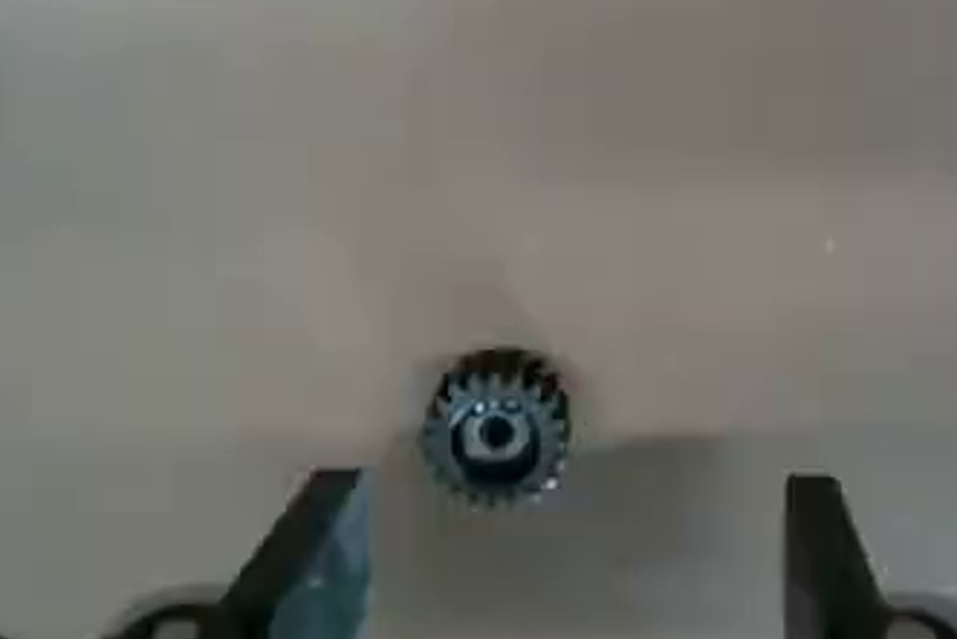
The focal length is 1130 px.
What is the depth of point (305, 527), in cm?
13.0
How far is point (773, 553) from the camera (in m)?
0.178
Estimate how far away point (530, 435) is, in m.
0.167
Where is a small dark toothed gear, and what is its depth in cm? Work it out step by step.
Position in the image: (495, 432)
Edges: (497, 348), (497, 504)
Span in pixels = 504 - 348 = 156 px
True span: about 2.3 cm
Depth = focal length * true span / span in pixels = 1130 * 2.3 / 156 = 16.7 cm
